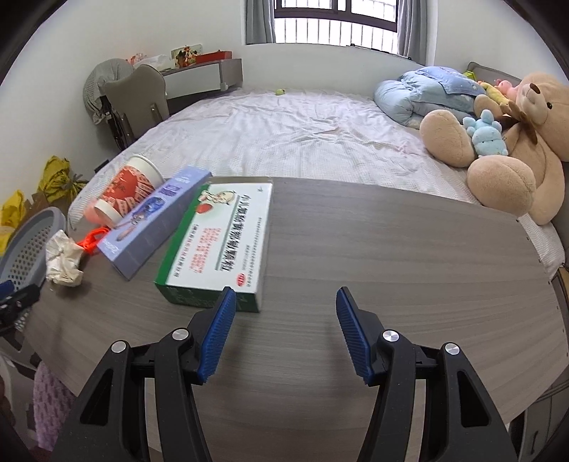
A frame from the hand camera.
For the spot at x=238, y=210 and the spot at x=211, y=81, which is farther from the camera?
the spot at x=211, y=81
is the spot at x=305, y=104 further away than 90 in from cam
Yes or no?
no
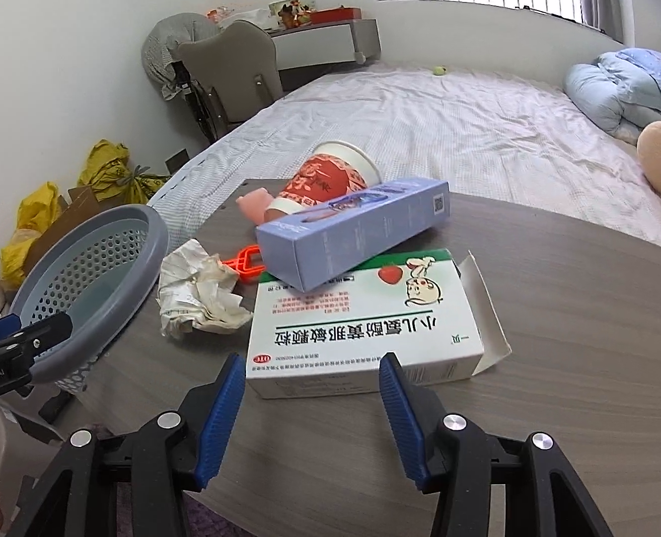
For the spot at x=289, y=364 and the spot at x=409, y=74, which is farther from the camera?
the spot at x=409, y=74
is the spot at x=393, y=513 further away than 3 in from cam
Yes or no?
yes
